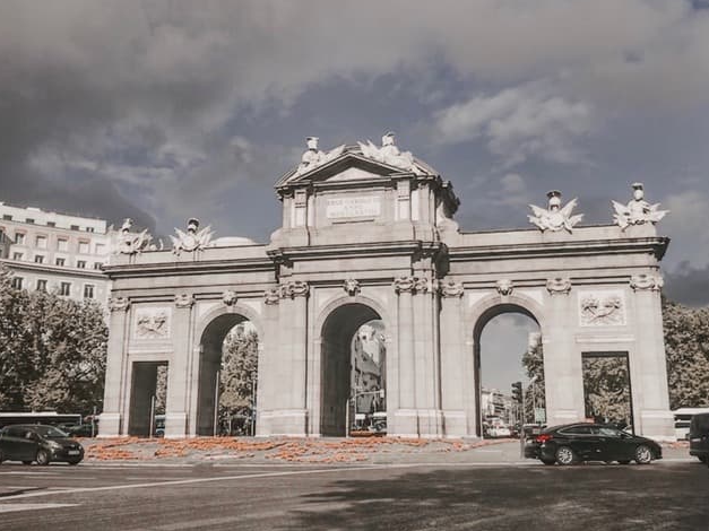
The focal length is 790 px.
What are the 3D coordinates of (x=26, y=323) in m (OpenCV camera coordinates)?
(-27.88, 4.95, 66.71)

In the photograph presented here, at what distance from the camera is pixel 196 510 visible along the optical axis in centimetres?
1609

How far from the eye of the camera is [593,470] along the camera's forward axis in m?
26.1

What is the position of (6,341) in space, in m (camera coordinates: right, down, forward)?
(-29.25, 6.41, 65.93)

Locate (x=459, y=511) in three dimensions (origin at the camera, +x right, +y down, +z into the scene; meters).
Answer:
(2.02, 4.72, 15.40)

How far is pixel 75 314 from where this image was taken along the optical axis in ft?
230

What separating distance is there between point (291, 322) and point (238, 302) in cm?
536

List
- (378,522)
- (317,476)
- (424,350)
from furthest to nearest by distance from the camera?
(424,350), (317,476), (378,522)

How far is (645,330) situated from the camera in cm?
4623

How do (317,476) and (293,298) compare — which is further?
(293,298)

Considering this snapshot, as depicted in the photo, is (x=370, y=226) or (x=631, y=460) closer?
(x=631, y=460)

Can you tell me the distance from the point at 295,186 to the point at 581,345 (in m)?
20.3

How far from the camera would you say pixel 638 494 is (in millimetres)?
18147

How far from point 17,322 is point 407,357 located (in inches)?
1479

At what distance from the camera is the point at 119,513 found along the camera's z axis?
51.6ft

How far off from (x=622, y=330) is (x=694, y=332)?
1209 inches

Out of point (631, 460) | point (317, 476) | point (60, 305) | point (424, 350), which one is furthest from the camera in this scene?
point (60, 305)

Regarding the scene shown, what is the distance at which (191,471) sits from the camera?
94.4 feet

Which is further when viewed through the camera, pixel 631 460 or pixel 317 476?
pixel 631 460

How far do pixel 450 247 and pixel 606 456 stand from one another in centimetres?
2119

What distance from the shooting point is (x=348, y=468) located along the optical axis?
29.6m

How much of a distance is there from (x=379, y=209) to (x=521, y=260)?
30.7 feet

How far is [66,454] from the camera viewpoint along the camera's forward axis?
109 ft
